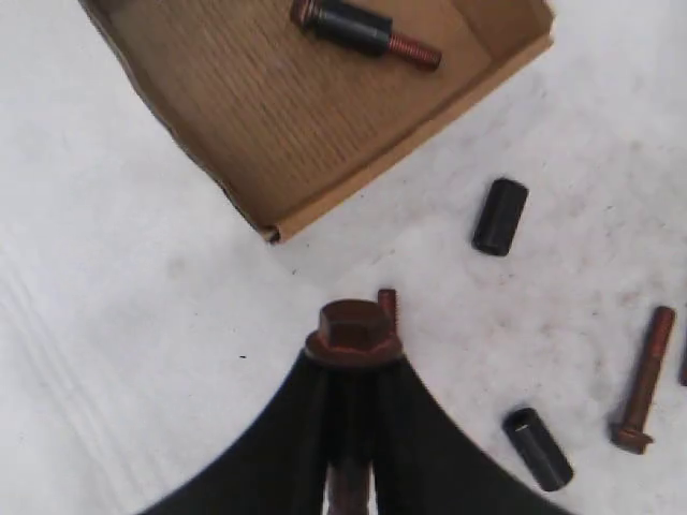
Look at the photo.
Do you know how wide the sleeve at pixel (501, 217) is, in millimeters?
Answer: 17 mm.
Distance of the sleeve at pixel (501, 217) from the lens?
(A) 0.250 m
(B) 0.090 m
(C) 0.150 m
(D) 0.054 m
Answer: A
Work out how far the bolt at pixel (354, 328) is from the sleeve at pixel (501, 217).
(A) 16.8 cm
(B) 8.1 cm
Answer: A
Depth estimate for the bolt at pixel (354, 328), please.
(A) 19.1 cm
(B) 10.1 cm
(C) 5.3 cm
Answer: B
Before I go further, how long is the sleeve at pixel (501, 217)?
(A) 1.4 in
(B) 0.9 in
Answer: A
